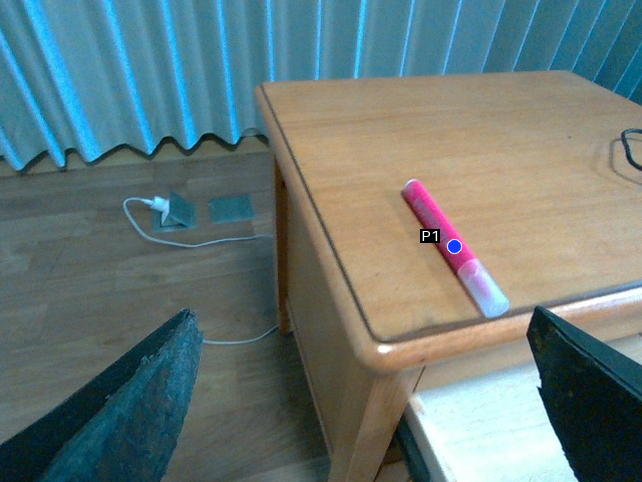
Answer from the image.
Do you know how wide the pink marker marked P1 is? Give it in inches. 0.7 inches
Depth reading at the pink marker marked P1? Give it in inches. 11.3 inches
